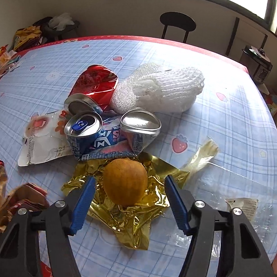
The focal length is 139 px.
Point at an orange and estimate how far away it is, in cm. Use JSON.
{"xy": [125, 182], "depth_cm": 13.1}
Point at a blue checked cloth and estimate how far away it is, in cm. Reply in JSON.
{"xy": [219, 117], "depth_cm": 21.2}
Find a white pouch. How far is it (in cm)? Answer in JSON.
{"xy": [42, 140], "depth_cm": 21.2}
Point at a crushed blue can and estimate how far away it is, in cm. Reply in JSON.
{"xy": [84, 131], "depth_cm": 17.2}
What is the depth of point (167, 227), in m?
0.15
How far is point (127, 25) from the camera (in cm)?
90.0
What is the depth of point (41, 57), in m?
0.42
